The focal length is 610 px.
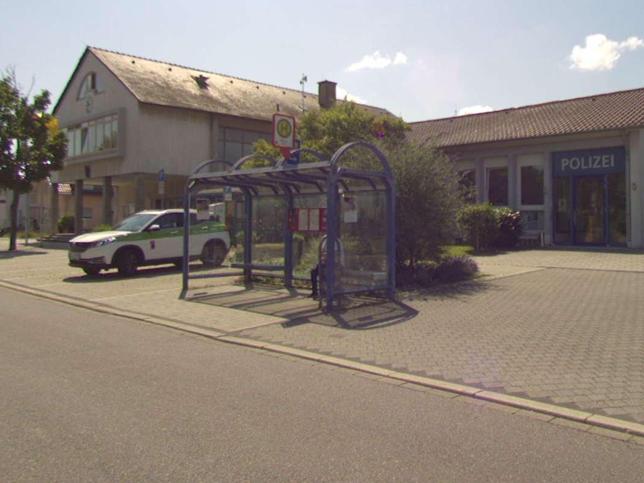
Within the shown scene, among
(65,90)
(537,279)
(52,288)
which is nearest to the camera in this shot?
(537,279)

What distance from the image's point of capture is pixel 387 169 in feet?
40.9

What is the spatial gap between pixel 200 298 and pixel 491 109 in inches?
856

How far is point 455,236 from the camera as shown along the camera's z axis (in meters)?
12.8

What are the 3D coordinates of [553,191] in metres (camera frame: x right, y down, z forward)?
(8.79, -1.85, 22.12)

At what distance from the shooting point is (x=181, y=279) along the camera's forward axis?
1485 centimetres

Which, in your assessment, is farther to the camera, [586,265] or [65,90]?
[65,90]

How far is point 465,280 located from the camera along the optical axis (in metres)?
12.6

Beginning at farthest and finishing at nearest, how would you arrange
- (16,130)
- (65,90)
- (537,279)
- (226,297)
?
1. (65,90)
2. (16,130)
3. (537,279)
4. (226,297)

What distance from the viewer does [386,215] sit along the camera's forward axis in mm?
12846

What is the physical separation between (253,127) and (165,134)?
5.82m

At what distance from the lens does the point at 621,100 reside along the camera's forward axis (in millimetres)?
22399

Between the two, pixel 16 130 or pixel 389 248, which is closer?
pixel 389 248

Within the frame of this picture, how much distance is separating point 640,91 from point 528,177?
6021 mm

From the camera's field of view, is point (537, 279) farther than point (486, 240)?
No

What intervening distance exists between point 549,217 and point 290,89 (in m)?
29.2

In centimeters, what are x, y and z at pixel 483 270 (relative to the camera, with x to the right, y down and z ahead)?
(377, 64, 1385)

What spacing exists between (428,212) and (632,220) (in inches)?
425

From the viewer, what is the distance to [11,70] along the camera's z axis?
28635 millimetres

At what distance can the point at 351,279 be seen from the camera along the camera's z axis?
38.0 ft

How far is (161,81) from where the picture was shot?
3645 centimetres

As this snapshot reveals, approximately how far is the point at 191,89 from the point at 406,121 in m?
18.7

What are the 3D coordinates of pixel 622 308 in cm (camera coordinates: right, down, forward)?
(443, 98, 859)
